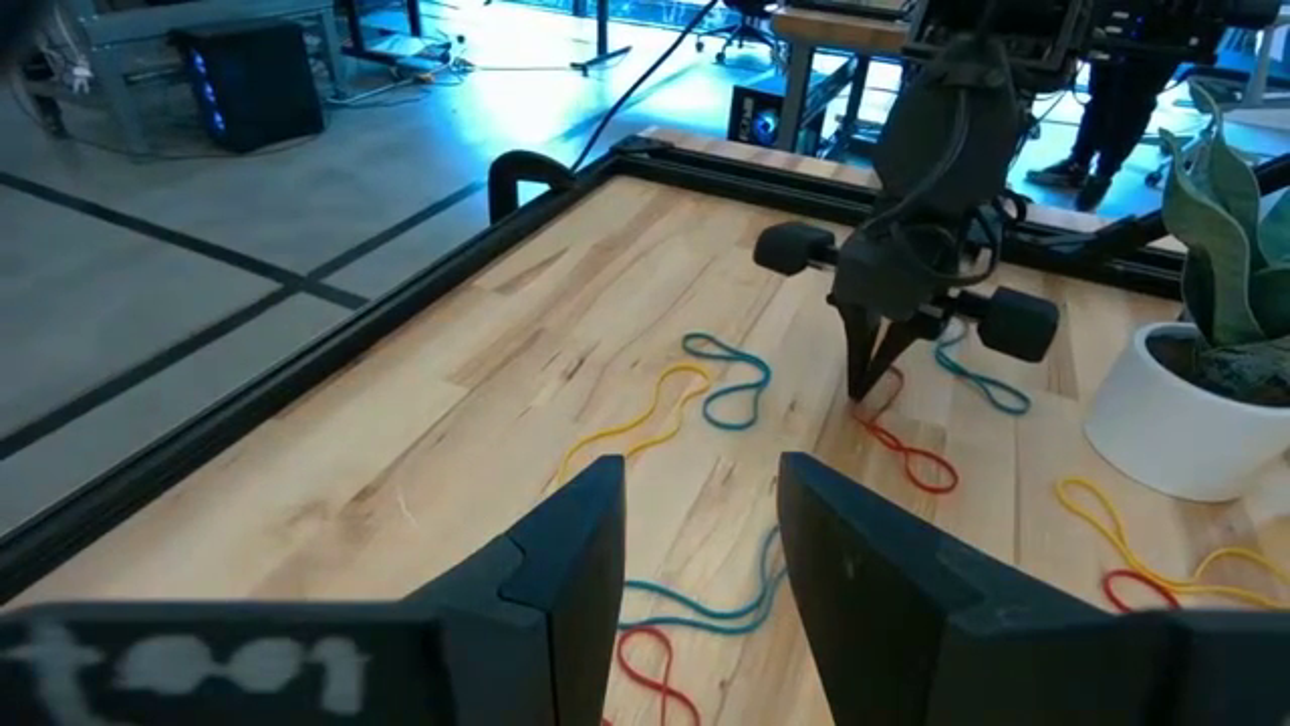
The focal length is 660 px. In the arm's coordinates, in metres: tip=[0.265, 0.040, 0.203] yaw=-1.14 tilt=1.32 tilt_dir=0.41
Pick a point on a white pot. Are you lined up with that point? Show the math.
White pot: pixel (1190, 440)
Where the gripper would land if lowered vertically: below the image
Offset right in the image ≈ 0.326 m
Offset up in the image ≈ 0.217 m
Image right, in the arm's axes = (cos(yaw), sin(yaw)) = (cos(-1.14), sin(-1.14)) = (0.418, -0.909)
Image up, in the arm's axes = (-sin(yaw), cos(yaw)) = (0.909, 0.418)
Move = offset right * image right + offset up * image up = 0.326 * (0.418, -0.909) + 0.217 * (0.909, 0.418) = (0.334, -0.206) m
Target = tip + move = (0.265, 0.040) + (0.334, -0.206) = (0.599, -0.166) m
Distance to move = sqrt(0.334^2 + (-0.206)^2) = 0.392 m
Lined up (within 0.02 m)? 0.392 >= 0.02, so no
